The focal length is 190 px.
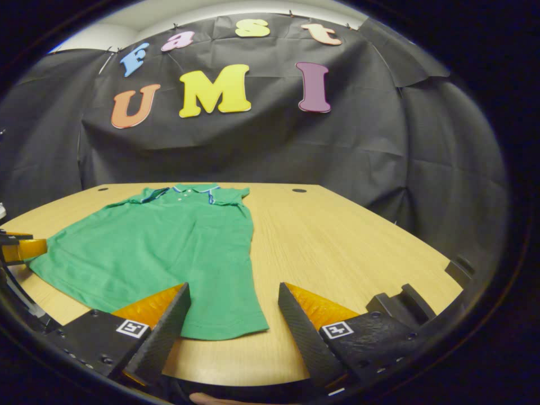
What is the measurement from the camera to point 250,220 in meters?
0.363

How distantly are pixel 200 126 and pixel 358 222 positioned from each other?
0.735 meters

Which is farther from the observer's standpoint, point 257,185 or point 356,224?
point 257,185

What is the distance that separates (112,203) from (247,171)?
561 millimetres

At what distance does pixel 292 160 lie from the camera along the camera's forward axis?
0.768 metres

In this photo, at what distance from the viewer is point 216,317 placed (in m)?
0.132

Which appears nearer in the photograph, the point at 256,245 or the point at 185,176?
the point at 256,245

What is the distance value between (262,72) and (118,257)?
90.7 cm

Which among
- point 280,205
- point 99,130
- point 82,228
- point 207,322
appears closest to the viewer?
point 207,322

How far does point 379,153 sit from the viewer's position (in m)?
0.655

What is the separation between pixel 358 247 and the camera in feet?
0.941

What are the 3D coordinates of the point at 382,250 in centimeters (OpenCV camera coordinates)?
(21.7, 9.5, 27.9)

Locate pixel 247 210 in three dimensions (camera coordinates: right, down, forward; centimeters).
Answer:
(-5.1, 2.0, 41.2)

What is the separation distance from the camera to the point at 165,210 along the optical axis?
37.9 centimetres

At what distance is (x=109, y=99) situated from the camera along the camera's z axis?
0.560 metres

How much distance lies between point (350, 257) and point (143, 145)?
0.952m

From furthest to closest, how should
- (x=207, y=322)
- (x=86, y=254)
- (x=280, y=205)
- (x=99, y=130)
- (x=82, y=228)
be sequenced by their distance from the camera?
(x=99, y=130) > (x=280, y=205) > (x=82, y=228) > (x=86, y=254) > (x=207, y=322)

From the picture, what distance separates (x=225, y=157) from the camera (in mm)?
749

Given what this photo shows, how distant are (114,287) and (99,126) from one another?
108.2 centimetres

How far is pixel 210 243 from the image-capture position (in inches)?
10.60

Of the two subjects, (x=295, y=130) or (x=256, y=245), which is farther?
(x=295, y=130)

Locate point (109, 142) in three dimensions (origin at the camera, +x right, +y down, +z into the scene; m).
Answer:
(-0.847, -0.397, 0.633)

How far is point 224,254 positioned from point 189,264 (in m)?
0.053
